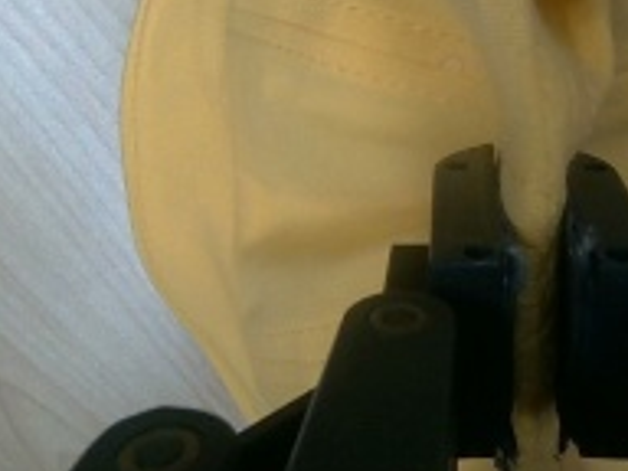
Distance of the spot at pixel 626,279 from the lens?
Roughly 7 cm.
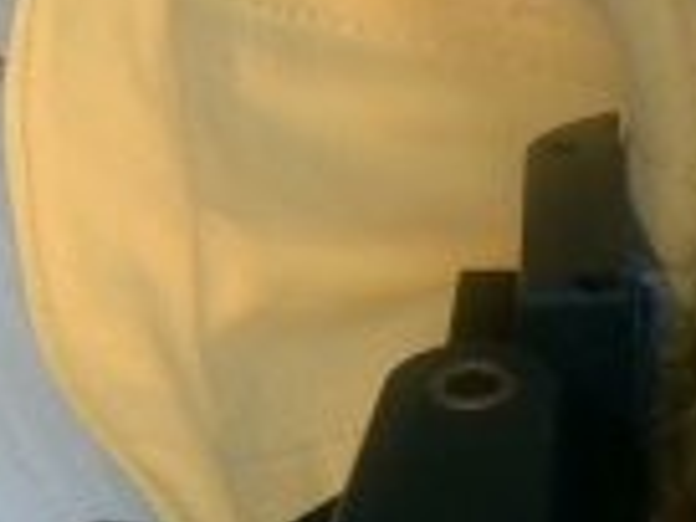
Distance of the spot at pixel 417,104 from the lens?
Roughly 14 cm.
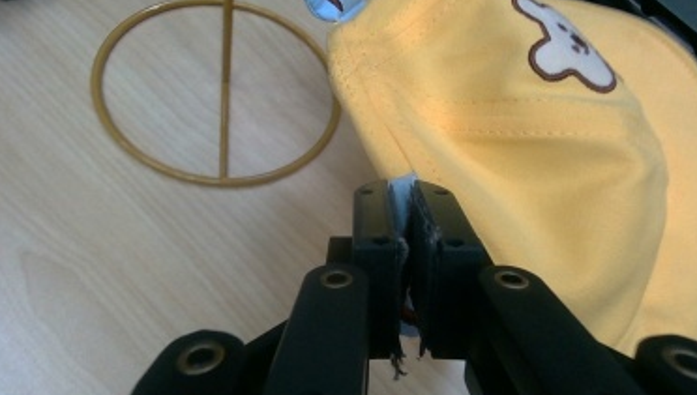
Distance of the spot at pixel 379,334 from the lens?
Roughly 8 cm.
